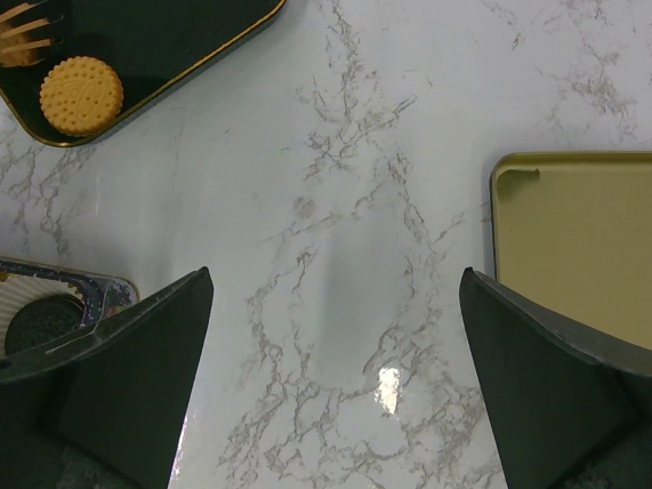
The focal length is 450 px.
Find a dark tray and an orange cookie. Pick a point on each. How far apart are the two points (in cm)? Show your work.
Dark tray: at (160, 11), depth ≈ 28.3 cm
Orange cookie: at (81, 94), depth ≈ 26.1 cm
Offset in the image plane ≈ 7.0 cm
Depth offset = 28.3 − 26.1 = 2.2 cm
Straight-line distance = √(offset in the image plane² + depth offset²) = √(7.0² + 2.2²) = 7.3 cm
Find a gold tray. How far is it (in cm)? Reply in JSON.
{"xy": [601, 232], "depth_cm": 26.5}
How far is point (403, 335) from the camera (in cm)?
25.8
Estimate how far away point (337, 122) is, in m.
0.277
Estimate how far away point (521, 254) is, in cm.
26.2
